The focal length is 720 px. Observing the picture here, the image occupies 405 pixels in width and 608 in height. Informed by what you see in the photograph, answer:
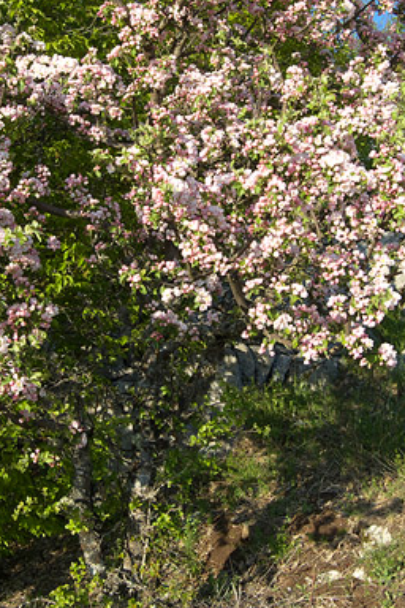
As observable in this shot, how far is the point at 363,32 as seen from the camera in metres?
8.09

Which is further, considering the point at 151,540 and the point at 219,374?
the point at 219,374

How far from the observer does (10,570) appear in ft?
31.7

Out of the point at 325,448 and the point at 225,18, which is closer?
the point at 225,18

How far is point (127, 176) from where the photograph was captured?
6.23m

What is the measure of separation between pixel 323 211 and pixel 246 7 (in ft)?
10.9

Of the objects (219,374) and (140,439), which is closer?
(140,439)

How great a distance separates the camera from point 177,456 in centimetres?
722

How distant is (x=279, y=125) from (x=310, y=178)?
466mm

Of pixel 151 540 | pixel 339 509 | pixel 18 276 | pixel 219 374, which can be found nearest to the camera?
pixel 18 276

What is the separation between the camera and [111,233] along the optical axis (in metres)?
6.50

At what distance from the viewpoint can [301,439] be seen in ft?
33.8

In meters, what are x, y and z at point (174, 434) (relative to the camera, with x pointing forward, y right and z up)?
(7.54, -0.29, -1.34)

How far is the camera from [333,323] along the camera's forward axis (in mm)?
6229

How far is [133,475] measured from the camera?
7762mm

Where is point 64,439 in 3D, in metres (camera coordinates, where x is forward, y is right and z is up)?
(7.06, -1.36, -1.31)

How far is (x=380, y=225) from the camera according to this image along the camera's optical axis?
5783 millimetres

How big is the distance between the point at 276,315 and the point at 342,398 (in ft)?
18.3

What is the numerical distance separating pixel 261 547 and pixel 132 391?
2403mm

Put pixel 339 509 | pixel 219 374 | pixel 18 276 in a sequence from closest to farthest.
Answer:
pixel 18 276 → pixel 339 509 → pixel 219 374

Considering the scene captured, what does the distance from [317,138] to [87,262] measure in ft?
8.18

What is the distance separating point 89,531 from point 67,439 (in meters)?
0.96

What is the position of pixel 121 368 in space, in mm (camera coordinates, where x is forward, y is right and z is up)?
(8568, -974, -753)
